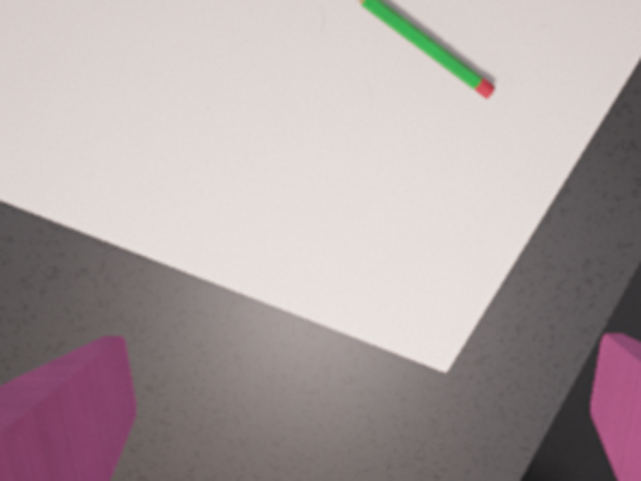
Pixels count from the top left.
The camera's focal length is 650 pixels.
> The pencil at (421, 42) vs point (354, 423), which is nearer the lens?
That would be the pencil at (421, 42).
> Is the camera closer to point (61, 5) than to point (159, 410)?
yep
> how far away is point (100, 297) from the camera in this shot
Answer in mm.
Roughly 531mm.
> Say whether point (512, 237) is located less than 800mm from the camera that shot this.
yep
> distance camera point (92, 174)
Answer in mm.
It's 491mm away.
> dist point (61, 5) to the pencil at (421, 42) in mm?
Close to 233mm.
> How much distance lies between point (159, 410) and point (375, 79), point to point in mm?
335mm
